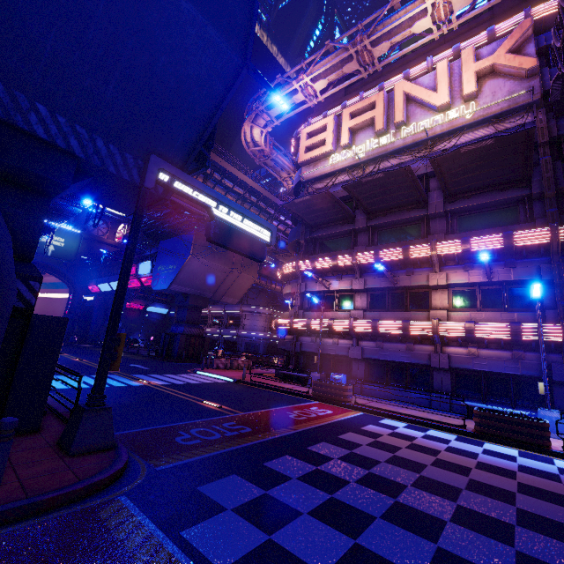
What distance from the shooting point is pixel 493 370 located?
1428 centimetres

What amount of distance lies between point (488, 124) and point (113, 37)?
19.5 meters

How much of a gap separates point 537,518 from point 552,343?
1054 centimetres

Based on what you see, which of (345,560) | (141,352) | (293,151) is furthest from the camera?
(141,352)

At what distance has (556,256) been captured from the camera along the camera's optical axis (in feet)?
44.8

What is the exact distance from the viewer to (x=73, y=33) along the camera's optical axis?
21.3 feet

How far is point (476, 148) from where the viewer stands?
1347 centimetres

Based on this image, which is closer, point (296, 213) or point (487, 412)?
point (487, 412)

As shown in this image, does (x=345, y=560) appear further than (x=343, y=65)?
No

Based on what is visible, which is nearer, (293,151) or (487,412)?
(487,412)

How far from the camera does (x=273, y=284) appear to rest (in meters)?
42.4

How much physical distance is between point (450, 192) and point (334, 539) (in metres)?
18.4

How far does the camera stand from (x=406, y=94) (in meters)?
19.4

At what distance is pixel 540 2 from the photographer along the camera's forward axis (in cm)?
1828

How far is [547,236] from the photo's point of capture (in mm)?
13539

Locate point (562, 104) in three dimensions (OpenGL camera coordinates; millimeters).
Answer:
(14035, 8880, -14102)

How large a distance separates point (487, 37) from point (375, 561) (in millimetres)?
26153

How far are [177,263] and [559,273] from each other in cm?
2994

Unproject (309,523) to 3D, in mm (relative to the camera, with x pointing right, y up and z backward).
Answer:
(448, -3893, -4555)

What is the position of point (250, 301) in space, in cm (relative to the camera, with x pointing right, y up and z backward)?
(-583, -370, -5259)

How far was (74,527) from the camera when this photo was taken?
12.9ft

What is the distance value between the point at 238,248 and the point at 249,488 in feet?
22.4

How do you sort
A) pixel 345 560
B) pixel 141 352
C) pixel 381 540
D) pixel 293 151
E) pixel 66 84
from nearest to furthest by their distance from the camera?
pixel 345 560
pixel 381 540
pixel 66 84
pixel 293 151
pixel 141 352
